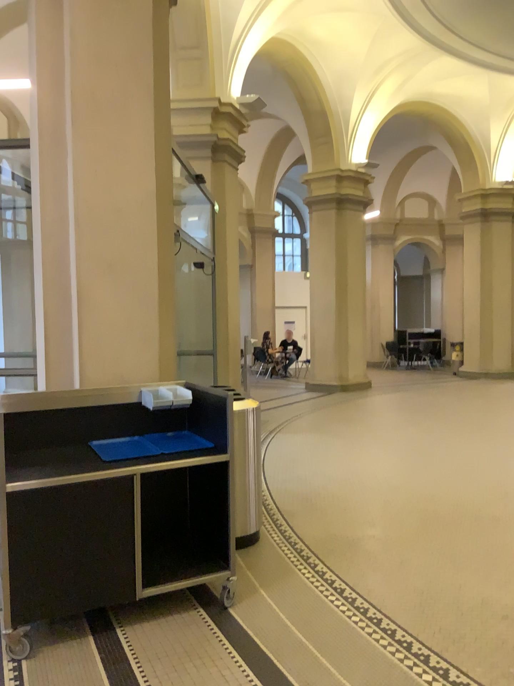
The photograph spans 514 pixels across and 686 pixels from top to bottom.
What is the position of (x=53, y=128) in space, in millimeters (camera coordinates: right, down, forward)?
(-1331, -1381, 3723)

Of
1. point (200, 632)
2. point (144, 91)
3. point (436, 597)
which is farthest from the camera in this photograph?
point (144, 91)

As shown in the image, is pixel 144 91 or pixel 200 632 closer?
pixel 200 632

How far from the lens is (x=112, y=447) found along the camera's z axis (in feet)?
10.9

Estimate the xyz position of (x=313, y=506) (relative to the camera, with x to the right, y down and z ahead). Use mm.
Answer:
(454, 1362, 4715)

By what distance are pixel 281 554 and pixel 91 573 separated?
140cm

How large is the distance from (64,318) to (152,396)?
81 cm

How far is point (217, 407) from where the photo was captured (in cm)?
336

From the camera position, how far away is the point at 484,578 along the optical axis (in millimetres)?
3463

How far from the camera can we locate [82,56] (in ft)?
11.8

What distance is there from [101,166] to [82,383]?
4.58 ft

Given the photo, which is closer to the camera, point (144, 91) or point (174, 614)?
point (174, 614)

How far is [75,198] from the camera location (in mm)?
3691

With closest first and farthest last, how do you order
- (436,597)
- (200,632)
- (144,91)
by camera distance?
(200,632) < (436,597) < (144,91)

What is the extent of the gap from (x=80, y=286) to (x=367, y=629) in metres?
2.62

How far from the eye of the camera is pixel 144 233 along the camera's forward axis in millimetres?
3816

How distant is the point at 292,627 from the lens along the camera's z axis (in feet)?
9.66

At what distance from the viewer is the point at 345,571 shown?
3574 mm

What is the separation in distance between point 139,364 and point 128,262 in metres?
0.68

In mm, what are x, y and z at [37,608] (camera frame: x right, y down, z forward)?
(-1075, 1302, 2789)

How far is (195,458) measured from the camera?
3137 millimetres

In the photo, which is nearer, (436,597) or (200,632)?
(200,632)

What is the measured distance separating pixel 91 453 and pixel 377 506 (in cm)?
250
